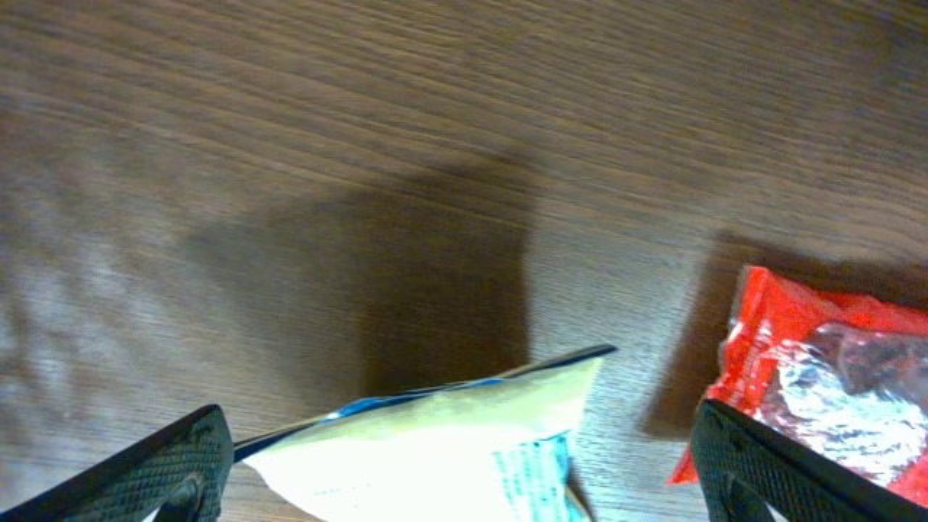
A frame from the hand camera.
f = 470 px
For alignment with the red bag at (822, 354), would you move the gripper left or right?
Right
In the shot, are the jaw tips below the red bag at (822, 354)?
Yes
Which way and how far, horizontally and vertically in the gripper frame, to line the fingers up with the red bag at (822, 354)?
Right 14.5 cm, down 4.4 cm
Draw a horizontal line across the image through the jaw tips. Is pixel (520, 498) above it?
No
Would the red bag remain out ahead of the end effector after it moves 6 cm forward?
Yes
